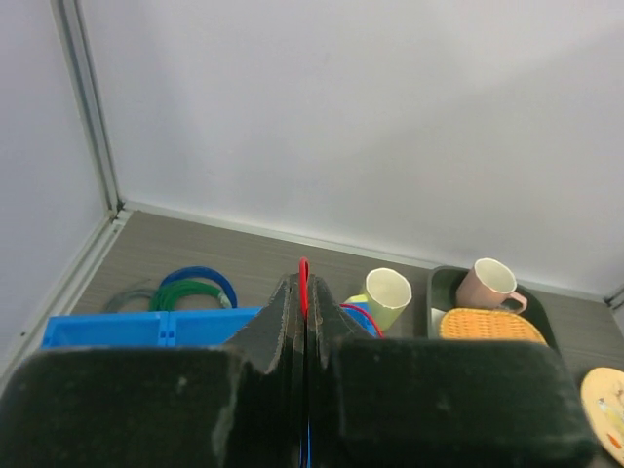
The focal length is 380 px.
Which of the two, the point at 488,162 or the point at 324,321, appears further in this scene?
the point at 488,162

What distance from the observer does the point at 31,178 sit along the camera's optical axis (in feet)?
1.89

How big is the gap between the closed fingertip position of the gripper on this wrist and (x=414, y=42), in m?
0.54

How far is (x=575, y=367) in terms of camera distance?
0.75 m

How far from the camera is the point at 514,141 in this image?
66.4 centimetres

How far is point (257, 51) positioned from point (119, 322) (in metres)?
0.45

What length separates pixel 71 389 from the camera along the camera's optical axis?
3.1 centimetres

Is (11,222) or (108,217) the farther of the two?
(108,217)

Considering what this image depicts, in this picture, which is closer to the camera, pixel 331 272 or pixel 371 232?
pixel 331 272

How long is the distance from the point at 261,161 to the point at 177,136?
0.16 m

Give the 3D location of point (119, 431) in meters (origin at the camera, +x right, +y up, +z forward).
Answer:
(-0.015, -0.015, 0.030)

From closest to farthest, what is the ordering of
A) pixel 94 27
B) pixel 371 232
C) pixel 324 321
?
pixel 324 321
pixel 94 27
pixel 371 232

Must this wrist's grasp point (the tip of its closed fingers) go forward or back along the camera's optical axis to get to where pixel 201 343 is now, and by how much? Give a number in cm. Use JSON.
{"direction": "forward", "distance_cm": 44.7}

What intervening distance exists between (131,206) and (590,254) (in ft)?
3.32

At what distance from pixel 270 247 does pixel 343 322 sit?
725mm

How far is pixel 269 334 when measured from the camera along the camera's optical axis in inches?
3.33

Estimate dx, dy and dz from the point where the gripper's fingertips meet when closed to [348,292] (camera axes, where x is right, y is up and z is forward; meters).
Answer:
(0.075, -0.096, 0.618)

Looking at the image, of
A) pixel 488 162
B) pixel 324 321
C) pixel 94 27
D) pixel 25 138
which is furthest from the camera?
pixel 488 162

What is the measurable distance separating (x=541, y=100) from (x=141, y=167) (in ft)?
2.42

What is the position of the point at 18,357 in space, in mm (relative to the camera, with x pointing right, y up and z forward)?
(-469, -193, 602)

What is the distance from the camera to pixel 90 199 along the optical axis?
0.76 m

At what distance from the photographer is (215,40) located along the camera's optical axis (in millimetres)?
590

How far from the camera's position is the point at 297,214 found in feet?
2.71

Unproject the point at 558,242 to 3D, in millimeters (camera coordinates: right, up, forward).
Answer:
(528, -13, 817)

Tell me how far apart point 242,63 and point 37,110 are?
31.2cm

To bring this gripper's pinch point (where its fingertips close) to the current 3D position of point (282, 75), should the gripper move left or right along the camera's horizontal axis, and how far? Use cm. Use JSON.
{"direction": "left", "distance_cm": 4.6}

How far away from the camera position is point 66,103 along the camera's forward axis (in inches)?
24.43
